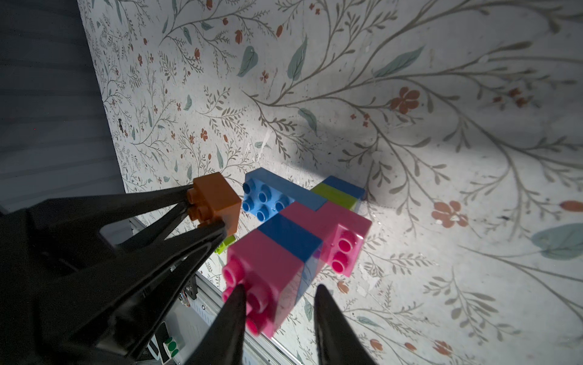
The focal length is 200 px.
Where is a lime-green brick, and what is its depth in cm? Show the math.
Position in the image: (326, 192)
Endpoints: (315, 186), (356, 205)
Apparent size = sqrt((356 - 315)^2 + (205 - 186)^2) = 45 px
True size ≈ 3.3 cm
Depth = focal length * true size / apparent size = 200 * 3.3 / 45 = 14.7 cm
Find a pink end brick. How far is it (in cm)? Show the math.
Position in the image: (332, 223)
Endpoints: (279, 213), (360, 249)
Apparent size = sqrt((360 - 279)^2 + (249 - 213)^2) = 89 px
True size ≈ 5.1 cm
Depth = focal length * true size / apparent size = 200 * 5.1 / 89 = 11.5 cm
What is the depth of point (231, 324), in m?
0.070
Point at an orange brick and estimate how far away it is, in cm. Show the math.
Position in the image: (215, 200)
Endpoints: (187, 190), (240, 211)
Apparent size = sqrt((240 - 187)^2 + (211 - 190)^2) = 57 px
True size ≈ 3.6 cm
Depth = focal length * true size / apparent size = 200 * 3.6 / 57 = 12.6 cm
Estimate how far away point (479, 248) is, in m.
0.130
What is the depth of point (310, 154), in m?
0.188
